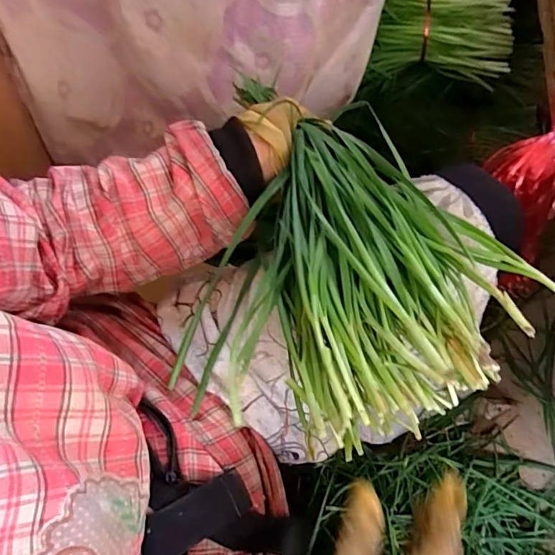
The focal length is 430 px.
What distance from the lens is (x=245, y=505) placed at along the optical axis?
0.30 meters

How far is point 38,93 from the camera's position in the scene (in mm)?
664

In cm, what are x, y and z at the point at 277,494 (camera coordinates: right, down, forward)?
(0.2, 18.2, 34.3)

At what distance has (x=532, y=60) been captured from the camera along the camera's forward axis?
657 millimetres

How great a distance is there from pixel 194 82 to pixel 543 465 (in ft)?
2.47

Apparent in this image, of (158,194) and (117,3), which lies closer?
(158,194)

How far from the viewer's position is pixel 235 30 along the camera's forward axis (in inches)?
22.40

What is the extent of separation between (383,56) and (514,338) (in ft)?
1.57

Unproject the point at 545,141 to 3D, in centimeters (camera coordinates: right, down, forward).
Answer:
(26.3, -13.0, 40.9)

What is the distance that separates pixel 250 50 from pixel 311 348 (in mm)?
435

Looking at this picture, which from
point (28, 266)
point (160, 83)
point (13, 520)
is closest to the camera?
point (13, 520)

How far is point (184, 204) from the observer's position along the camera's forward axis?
1.186 ft

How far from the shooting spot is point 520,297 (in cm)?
70.9

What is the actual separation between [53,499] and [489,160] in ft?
1.50

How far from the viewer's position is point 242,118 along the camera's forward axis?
380mm

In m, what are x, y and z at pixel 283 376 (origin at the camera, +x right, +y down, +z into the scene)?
(0.007, 0.089, 0.371)

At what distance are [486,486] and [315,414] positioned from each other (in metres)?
0.49

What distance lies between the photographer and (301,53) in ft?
1.88

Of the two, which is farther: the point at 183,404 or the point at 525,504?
the point at 525,504

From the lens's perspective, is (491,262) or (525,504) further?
(525,504)

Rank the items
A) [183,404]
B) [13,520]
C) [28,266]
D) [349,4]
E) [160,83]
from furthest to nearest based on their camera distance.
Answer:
[160,83] > [349,4] > [183,404] > [28,266] > [13,520]

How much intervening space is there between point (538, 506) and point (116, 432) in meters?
0.64

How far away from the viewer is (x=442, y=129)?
0.74 metres
